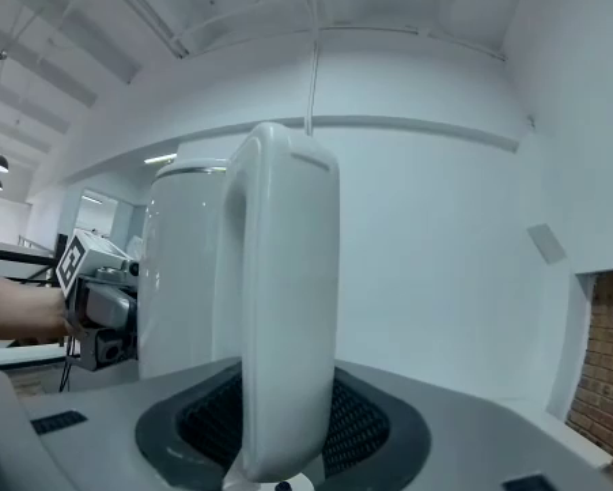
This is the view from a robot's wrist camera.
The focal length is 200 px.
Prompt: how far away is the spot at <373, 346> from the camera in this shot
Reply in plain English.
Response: The camera's distance to the spot at <373, 346> comes out to 0.841 meters.

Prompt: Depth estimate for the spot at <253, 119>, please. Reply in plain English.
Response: Relative to the camera, the spot at <253, 119> sits at a depth of 1.138 meters.

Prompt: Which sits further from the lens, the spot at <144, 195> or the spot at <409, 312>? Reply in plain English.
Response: Between the spot at <409, 312> and the spot at <144, 195>, the more distant from the lens is the spot at <144, 195>.

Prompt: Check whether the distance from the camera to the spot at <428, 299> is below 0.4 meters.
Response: nope

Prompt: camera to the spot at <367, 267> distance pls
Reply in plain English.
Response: The camera sees the spot at <367, 267> at a depth of 0.908 meters.

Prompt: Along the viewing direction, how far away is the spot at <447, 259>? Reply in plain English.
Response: The camera is separated from the spot at <447, 259> by 0.849 meters.

